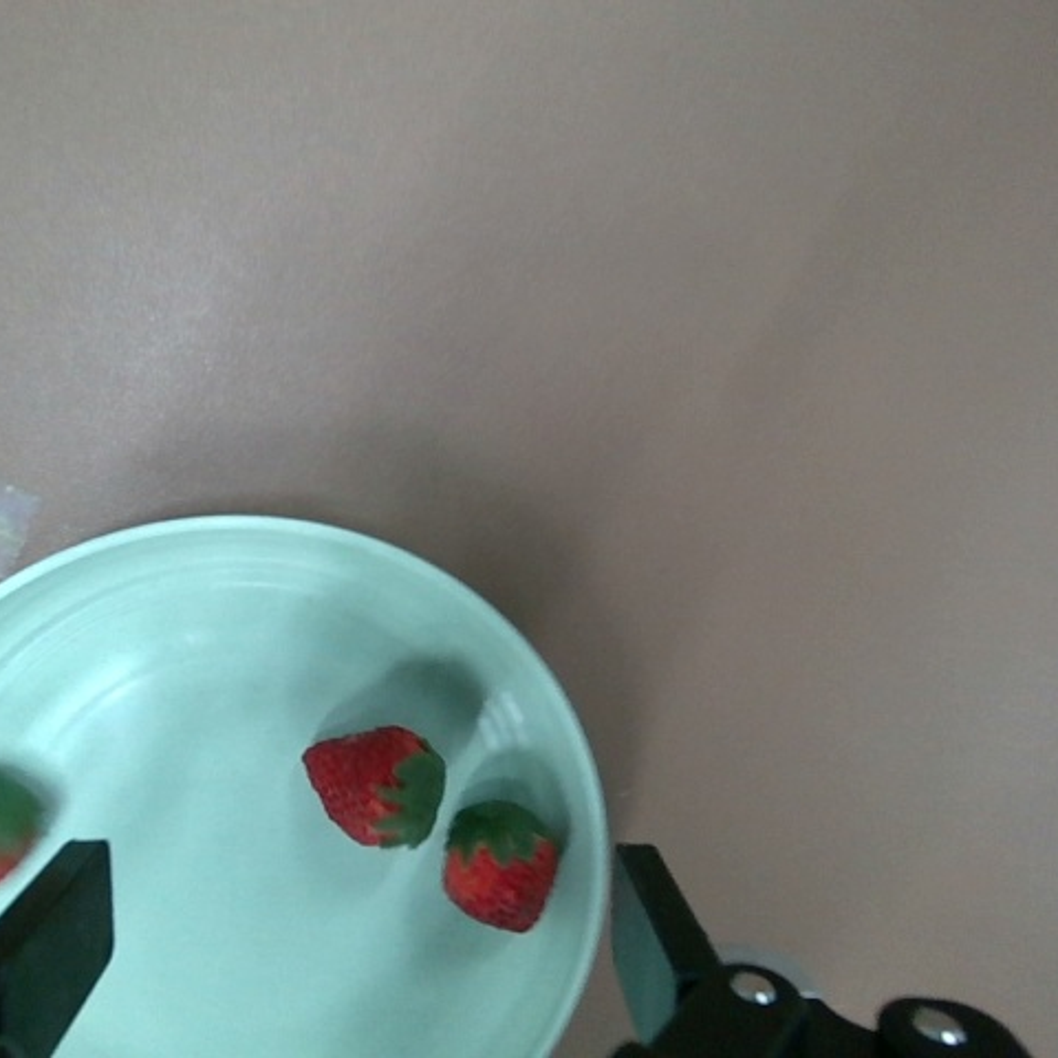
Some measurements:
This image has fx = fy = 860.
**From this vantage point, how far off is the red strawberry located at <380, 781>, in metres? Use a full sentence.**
The z-distance from the camera to the red strawberry located at <380, 781> is 0.216 metres.

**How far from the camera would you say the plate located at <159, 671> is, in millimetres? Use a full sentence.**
The z-distance from the camera to the plate located at <159, 671> is 229 millimetres.

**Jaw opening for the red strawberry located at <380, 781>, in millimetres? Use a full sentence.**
Measured across, the red strawberry located at <380, 781> comes to 33 millimetres.

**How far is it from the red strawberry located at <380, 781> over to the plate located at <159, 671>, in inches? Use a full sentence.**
The distance of the red strawberry located at <380, 781> from the plate located at <159, 671> is about 2.6 inches.

